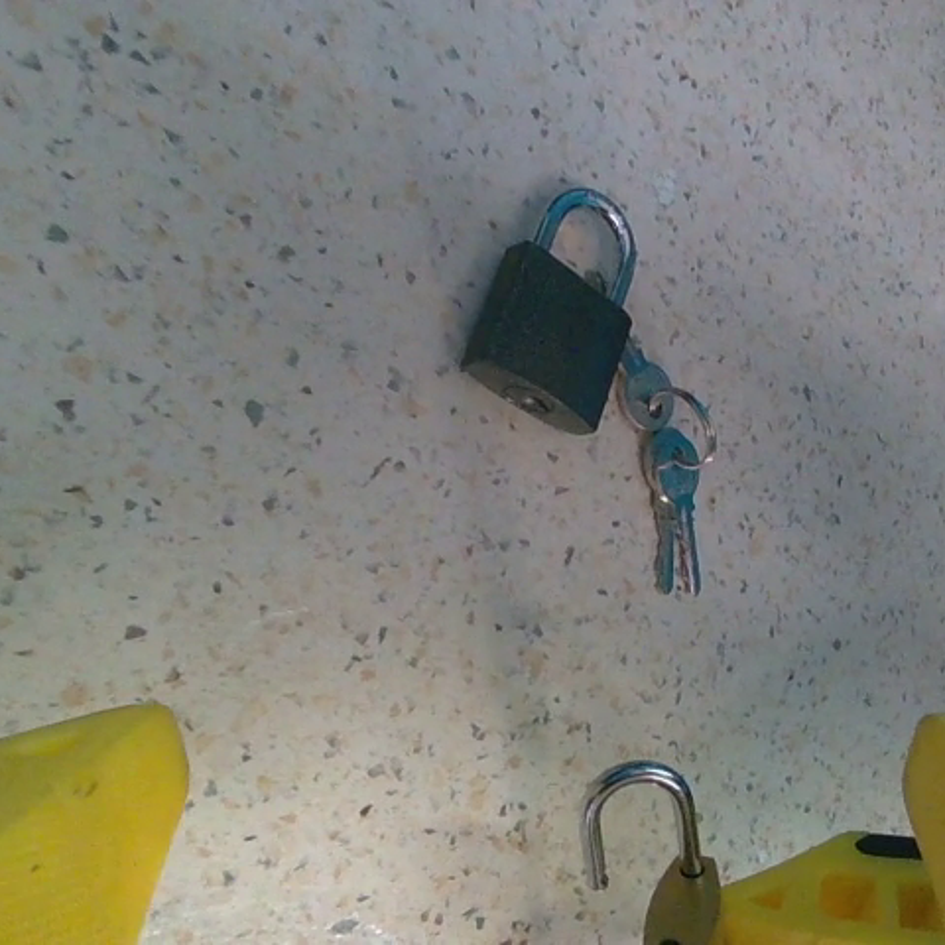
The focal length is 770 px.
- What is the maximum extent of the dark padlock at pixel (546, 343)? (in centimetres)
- roughly 5.0 centimetres
